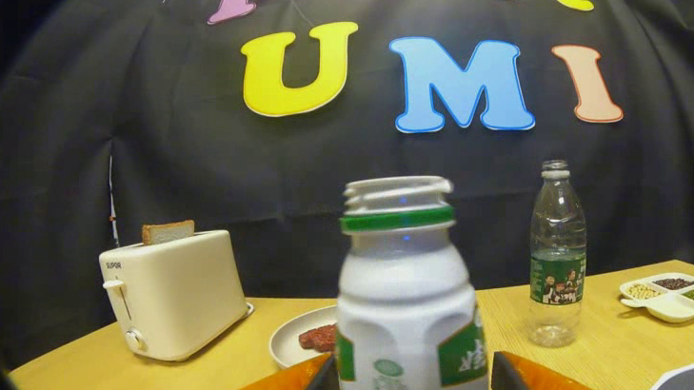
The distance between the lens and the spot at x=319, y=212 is 71cm.
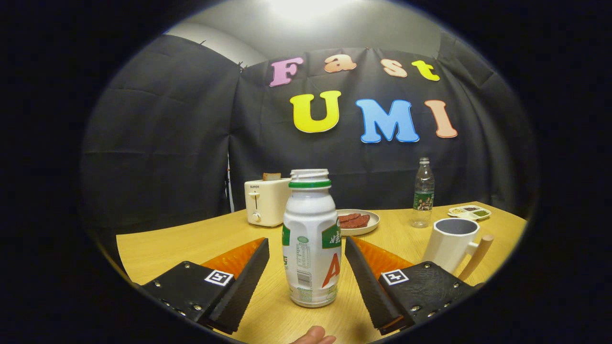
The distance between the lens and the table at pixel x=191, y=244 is 24cm.
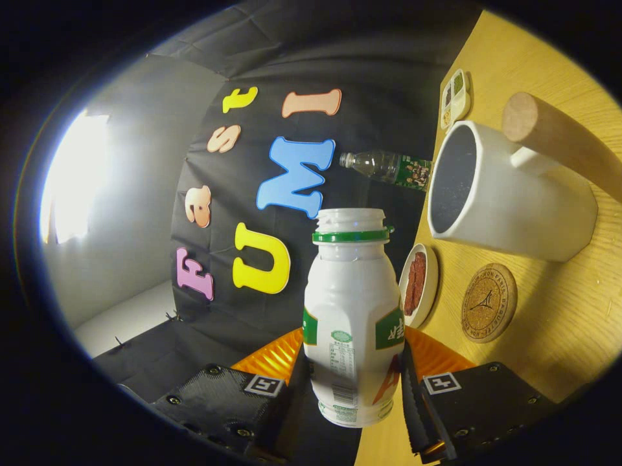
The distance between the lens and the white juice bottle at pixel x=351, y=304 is 9cm.
